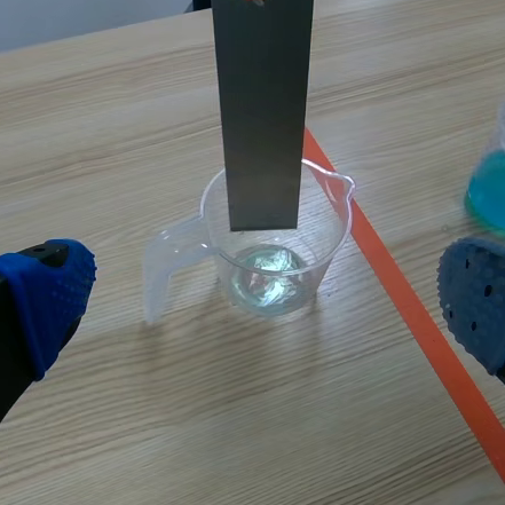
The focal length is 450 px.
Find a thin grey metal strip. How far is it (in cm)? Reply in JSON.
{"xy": [262, 40], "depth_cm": 18.9}
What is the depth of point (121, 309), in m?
0.339
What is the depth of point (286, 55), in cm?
19.4
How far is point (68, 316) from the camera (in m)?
0.101
